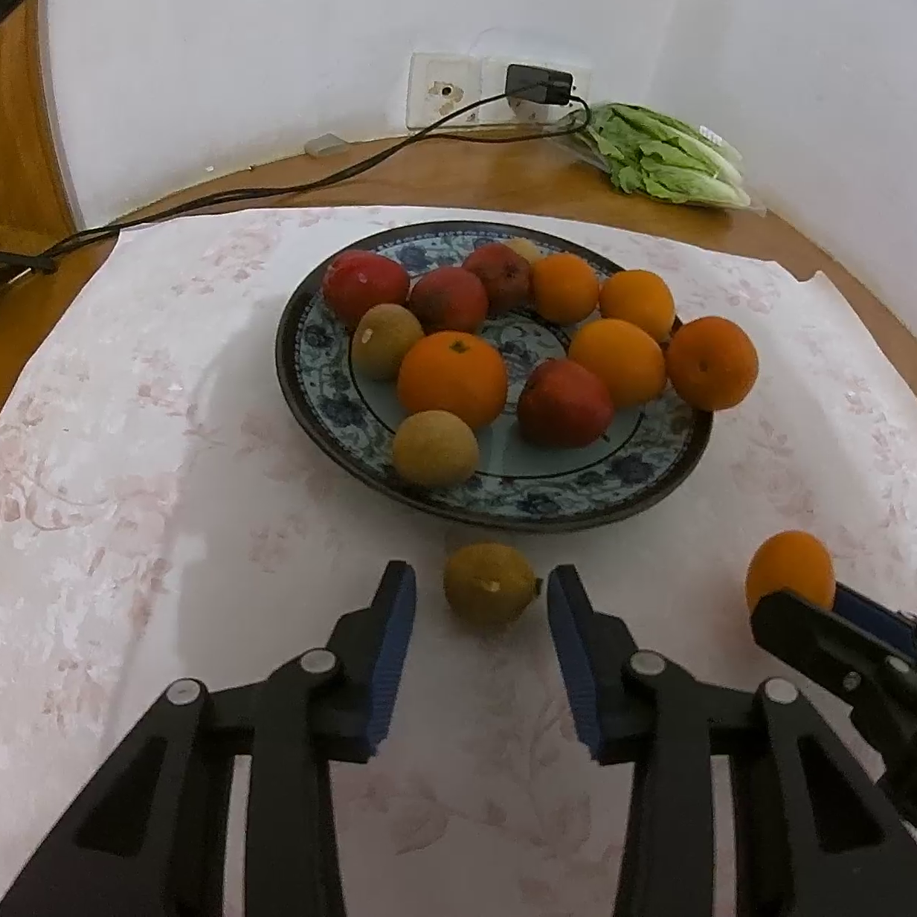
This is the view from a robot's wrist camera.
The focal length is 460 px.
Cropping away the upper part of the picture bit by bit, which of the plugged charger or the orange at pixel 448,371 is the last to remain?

the orange

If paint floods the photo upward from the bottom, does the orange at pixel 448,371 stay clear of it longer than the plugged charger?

no

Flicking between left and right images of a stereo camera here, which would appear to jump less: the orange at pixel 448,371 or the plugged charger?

the plugged charger

